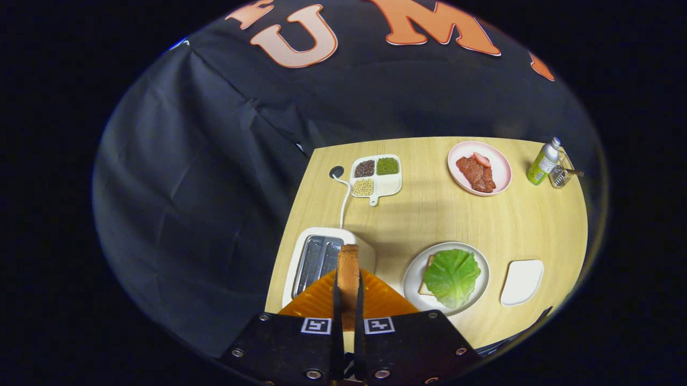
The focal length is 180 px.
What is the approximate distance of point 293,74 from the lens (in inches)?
21.77

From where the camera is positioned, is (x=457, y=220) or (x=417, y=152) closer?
(x=457, y=220)

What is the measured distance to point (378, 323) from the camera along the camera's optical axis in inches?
2.35

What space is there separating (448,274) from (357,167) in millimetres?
463

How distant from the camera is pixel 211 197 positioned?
0.636m

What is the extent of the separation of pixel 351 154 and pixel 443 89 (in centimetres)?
45.5

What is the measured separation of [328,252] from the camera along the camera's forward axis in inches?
11.93

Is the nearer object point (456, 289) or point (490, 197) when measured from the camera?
point (456, 289)

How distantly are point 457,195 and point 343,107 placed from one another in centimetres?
59.4

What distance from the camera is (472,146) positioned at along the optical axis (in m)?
0.461

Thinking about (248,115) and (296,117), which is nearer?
(248,115)

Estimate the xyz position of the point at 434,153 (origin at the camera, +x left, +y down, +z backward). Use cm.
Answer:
(-30.6, -15.9, -53.2)

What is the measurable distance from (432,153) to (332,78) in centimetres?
49.0

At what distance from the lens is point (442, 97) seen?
46.0 cm

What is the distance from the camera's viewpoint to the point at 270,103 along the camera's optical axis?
726 millimetres

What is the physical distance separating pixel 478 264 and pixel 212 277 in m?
0.954

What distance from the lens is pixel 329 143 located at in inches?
37.51

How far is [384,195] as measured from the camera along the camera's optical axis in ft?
1.613

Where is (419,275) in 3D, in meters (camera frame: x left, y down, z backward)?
(-0.172, 0.213, -0.336)

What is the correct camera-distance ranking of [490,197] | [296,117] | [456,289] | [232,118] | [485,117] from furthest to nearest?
[296,117], [232,118], [485,117], [490,197], [456,289]

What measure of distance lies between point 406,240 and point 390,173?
241mm

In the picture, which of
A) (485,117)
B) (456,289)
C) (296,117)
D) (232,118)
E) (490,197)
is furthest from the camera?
(296,117)

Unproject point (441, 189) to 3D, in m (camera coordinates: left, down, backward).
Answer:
(-0.277, -0.015, -0.449)
